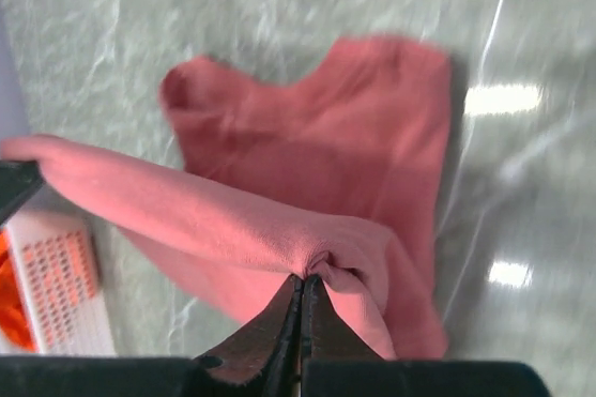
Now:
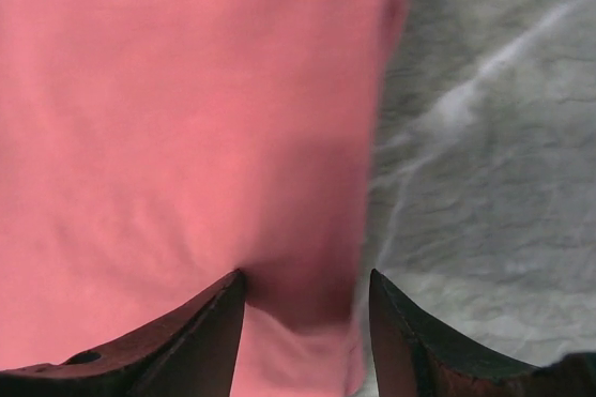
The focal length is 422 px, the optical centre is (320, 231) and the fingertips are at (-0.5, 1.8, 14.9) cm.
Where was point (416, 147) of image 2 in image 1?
[489, 195]
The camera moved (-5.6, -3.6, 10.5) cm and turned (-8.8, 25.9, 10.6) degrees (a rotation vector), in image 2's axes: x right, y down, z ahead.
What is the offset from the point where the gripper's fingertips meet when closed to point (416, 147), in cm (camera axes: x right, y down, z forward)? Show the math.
In image 1: (489, 195)
Lens distortion: small
Corrected for the turn = (489, 195) rotated by (8.8, -25.9, -10.6) degrees = (277, 120)
Shift in x = 277 - 416 = -139 px
Pixels from centre = 277 - 320 = -43 px
Depth = (focal length · move right - pixels from centre · move ahead) / shift = (422 · (-5.6) - (-43) · 10.5) / (-139) = (-2363.2 - (-451.5)) / (-139) = -1911.7 / (-139) = 13.8 cm
Right of the camera = (x - centre x) · depth / focal length = (416 - 320) · 13.8 / 422 = 3.1 cm
Down from the camera = (y - centre y) · depth / focal length = (147 - 231) · 13.8 / 422 = -2.7 cm
Offset = (right, down, depth) - fingertips = (3.1, -2.7, 13.8) - (-0.5, 1.8, 14.9) = (3.6, -4.5, -1.1) cm
Is that point where the fingertips would close? no
